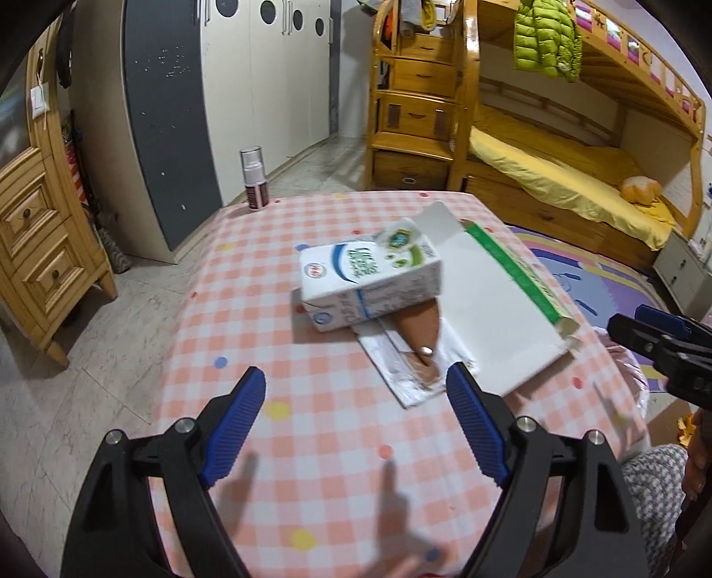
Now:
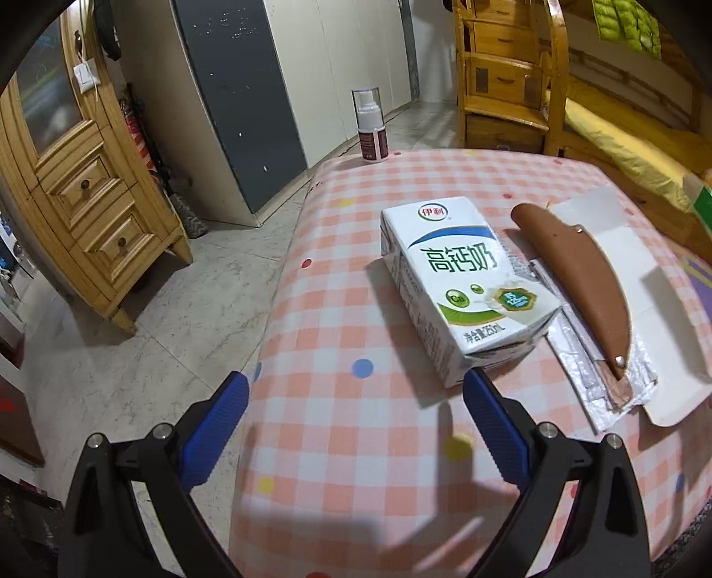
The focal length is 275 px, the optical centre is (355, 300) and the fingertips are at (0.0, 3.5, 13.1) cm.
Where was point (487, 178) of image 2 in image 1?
[344, 218]
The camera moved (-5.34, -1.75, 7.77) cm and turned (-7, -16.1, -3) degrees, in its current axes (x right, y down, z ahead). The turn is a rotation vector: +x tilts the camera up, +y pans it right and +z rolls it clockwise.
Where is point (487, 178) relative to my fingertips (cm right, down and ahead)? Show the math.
Match in image 1: (344, 218)
Lens distortion: too large to triangulate
Estimated depth: about 25.1 cm
Right of the camera: about 14.3 cm
Down from the camera: about -13.1 cm
From the fingertips = (right, down, depth) - fingertips = (14.3, -13.1, 25.1) - (0.0, 3.5, 13.1) = (14.3, -16.6, 12.0) cm
Between the fingers? no
